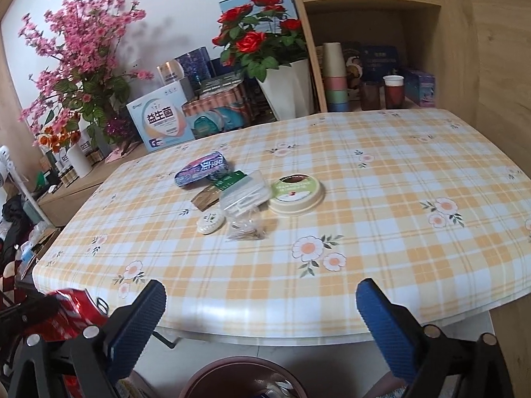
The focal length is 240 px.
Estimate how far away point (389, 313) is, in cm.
7.7
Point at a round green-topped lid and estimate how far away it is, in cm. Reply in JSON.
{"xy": [296, 194], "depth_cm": 33.8}
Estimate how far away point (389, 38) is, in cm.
64.2
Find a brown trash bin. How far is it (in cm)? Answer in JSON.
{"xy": [199, 385], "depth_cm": 38.5}
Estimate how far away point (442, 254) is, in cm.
21.5
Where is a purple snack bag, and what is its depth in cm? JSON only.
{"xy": [203, 169], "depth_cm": 47.5}
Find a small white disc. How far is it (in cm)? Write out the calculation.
Location: (210, 223)
Edges: (196, 231), (223, 213)
Size in the image = sqrt((223 - 196)^2 + (231 - 213)^2) = 32 px
Actual size ≈ 4.9 cm
Distance = focal length * actual size / size in the image = 240 * 4.9 / 32 = 36.8 cm
